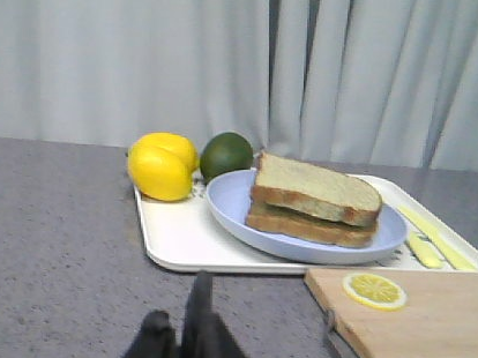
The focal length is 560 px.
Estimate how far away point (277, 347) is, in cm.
45.5
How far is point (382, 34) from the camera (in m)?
0.825
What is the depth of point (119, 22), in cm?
76.8
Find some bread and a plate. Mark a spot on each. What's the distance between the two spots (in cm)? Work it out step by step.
Bread: at (320, 192), depth: about 60.8 cm
Plate: at (228, 192), depth: about 67.9 cm
Difference across the image: about 9.4 cm
Depth difference = 67.9 - 60.8 = 7.1 cm
Distance = sqrt(difference across the image^2 + depth difference^2) = sqrt(9.4^2 + 7.1^2) = 11.8 cm
